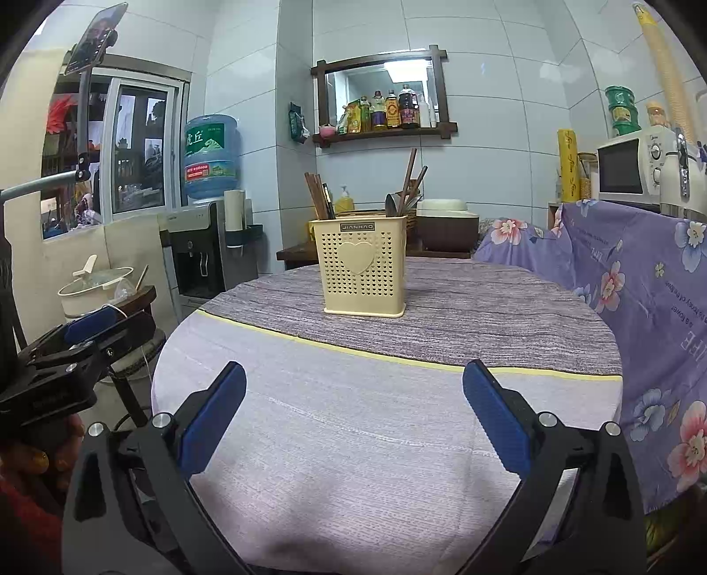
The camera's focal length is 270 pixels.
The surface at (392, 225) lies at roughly 14.8 inches from the camera.
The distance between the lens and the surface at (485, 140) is 44.6 inches.
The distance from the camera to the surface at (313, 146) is 54.6 inches.
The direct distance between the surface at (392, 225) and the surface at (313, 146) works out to 49.7 inches.
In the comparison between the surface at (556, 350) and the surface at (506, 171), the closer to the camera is the surface at (556, 350).
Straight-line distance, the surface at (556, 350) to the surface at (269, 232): 46.8 inches.
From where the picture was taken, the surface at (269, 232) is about 47.4 inches away.
